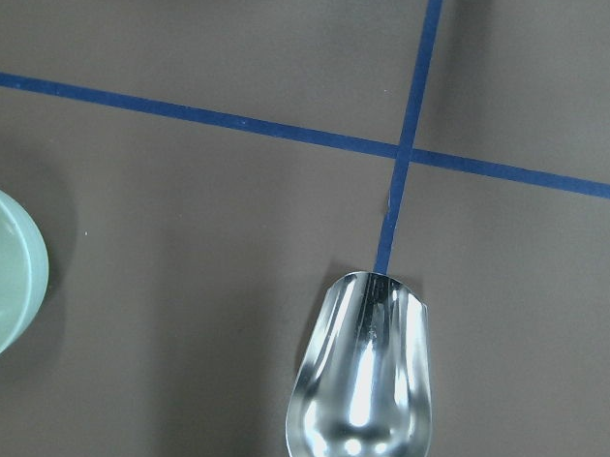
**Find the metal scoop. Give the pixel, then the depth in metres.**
(364, 382), 0.31 m

